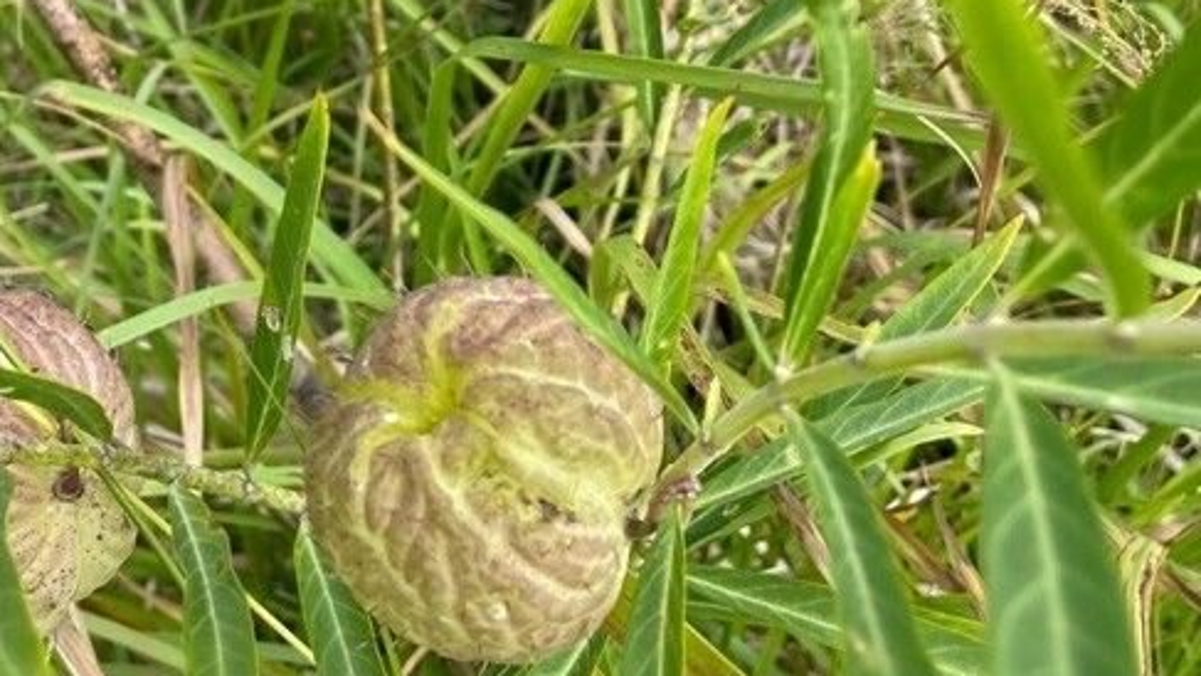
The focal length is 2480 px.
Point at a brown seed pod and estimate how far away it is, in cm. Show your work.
Location: (484, 469)
Opposite edges: (479, 657), (484, 277)
Span in pixels = sqrt((484 - 479)**2 + (657 - 277)**2) = 380 px
Actual span ~ 6.4 cm
Depth = focal length * actual span / span in pixels = 2480 * 6.4 / 380 = 41.8 cm
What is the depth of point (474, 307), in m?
0.436
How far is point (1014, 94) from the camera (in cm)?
28.0
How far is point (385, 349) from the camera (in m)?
0.433
